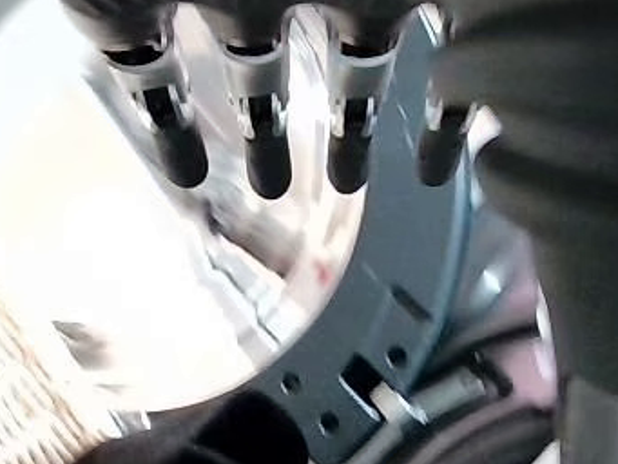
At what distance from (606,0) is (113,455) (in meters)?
0.125

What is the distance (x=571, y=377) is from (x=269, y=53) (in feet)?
0.316

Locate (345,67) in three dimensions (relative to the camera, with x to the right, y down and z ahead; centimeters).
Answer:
(0.8, -3.7, 14.4)

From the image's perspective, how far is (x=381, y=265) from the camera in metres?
0.268

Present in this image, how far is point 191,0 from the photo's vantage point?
0.084 metres

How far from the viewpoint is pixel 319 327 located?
0.274 metres

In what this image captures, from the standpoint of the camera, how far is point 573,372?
64mm

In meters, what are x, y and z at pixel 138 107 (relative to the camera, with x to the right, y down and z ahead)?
(-0.040, -0.028, 0.140)

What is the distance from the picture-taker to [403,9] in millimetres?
88

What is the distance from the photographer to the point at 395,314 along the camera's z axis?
0.864ft

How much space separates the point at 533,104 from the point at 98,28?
6.7cm

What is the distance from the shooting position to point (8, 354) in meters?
0.244

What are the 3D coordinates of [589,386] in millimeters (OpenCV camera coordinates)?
(31, 17, 63)

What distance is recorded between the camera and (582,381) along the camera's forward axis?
0.063m

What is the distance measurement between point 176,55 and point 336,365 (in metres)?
0.174

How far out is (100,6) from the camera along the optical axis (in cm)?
8.5

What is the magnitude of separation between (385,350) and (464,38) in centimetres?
21.4

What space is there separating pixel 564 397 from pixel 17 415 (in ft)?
0.792
